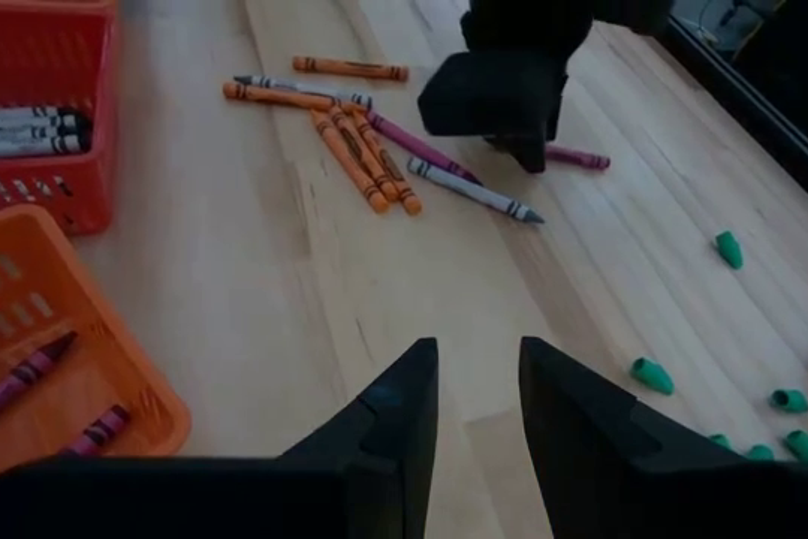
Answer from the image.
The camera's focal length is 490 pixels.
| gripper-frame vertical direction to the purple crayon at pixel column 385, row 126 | Up |
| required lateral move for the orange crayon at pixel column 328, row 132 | Left |
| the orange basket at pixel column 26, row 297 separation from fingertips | 191mm |
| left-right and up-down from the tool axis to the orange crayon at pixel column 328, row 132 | 75mm left and 30mm up |
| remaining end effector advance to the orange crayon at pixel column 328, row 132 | 220mm |
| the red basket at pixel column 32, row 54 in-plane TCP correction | 219mm left and 73mm up |
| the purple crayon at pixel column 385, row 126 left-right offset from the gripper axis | 41mm left |
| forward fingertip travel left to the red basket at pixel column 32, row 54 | 180mm |
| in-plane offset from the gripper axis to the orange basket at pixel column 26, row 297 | 172mm left and 22mm down |
